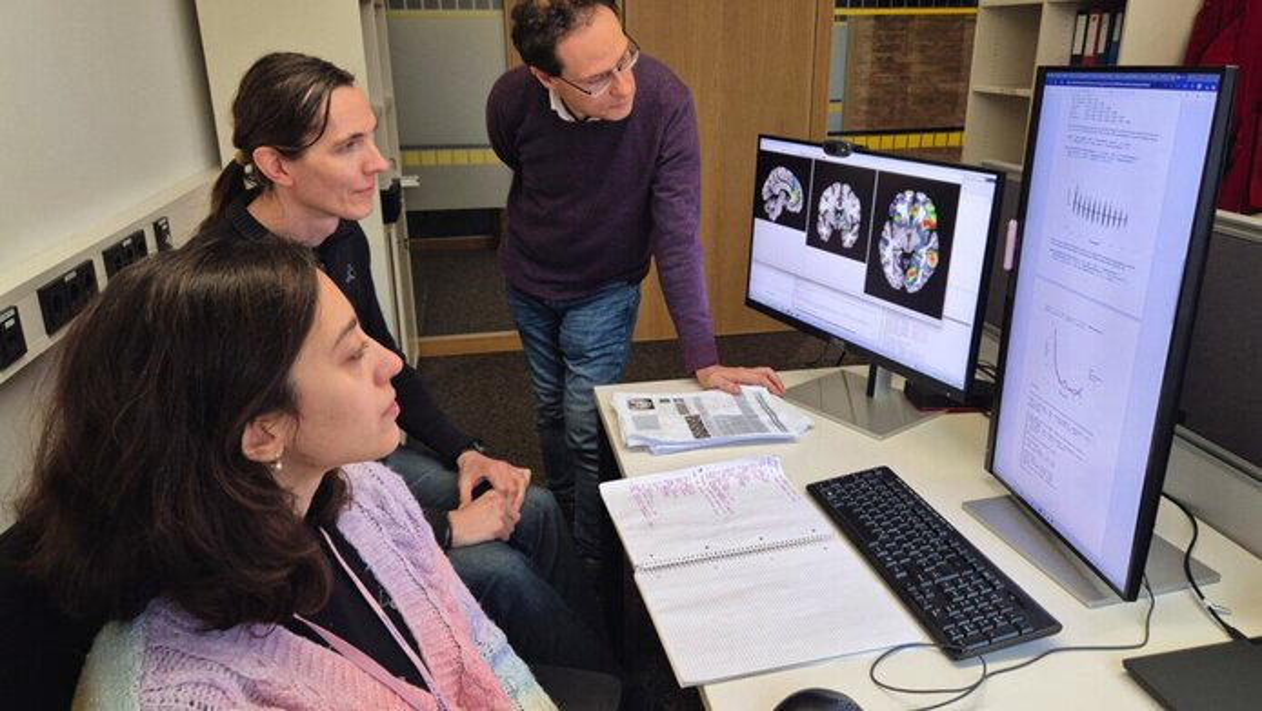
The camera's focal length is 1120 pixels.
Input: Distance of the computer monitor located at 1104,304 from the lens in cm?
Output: 118 cm
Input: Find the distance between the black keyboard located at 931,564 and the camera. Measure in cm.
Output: 128 cm
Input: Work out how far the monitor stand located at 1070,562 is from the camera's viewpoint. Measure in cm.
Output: 131 cm
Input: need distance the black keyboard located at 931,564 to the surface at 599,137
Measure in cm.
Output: 106 cm
